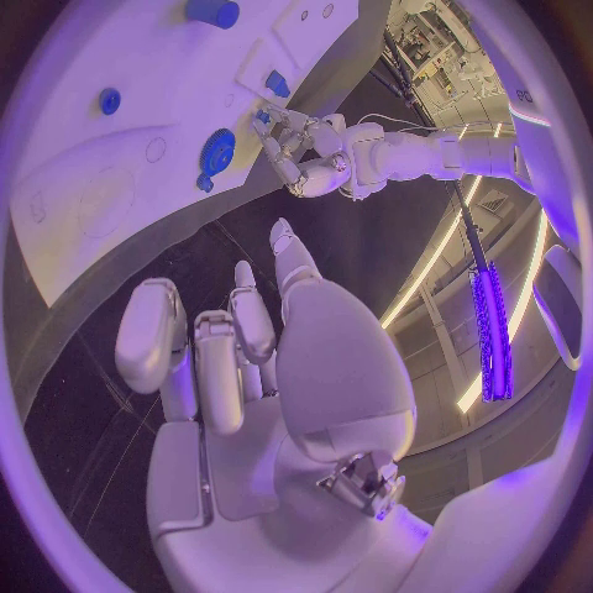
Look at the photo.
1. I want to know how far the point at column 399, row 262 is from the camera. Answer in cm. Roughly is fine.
102
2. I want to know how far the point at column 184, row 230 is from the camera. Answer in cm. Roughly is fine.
26
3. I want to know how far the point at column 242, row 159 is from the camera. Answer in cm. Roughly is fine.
28
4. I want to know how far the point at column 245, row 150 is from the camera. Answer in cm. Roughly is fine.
26
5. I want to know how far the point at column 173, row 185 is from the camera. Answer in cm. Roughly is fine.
17
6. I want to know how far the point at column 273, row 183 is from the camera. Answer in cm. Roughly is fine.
56
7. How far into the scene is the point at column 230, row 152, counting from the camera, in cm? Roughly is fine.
20
